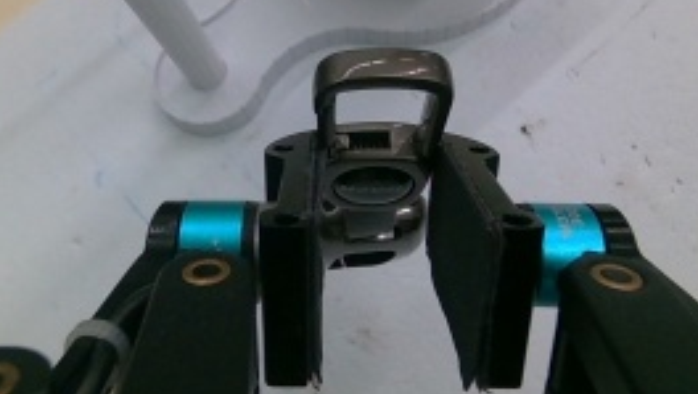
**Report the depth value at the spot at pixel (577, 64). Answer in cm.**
29.4 cm or so.

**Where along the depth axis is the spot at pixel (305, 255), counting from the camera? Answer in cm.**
About 8.1 cm from the camera.

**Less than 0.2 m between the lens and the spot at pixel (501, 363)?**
yes

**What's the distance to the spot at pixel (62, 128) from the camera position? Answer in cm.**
I'd say 29.6 cm.

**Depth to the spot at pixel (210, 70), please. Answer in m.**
Roughly 0.270 m.

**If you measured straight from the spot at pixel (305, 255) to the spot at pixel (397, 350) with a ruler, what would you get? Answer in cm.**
~19.4 cm

